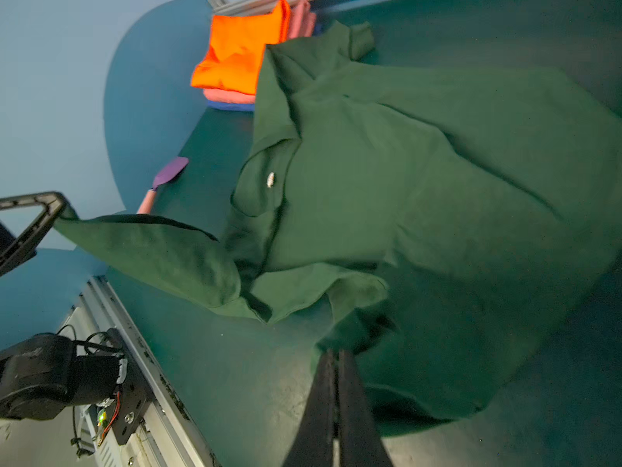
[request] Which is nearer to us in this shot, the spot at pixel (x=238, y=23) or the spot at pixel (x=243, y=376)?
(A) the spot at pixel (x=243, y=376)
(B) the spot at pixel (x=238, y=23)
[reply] A
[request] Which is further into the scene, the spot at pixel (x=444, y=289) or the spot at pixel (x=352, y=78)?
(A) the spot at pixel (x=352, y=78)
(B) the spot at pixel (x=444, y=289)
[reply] A
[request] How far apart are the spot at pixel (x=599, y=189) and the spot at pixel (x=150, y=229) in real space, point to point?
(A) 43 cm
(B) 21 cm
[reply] A
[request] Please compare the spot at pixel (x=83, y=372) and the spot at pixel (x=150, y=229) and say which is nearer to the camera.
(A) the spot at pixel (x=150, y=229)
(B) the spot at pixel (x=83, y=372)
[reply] A
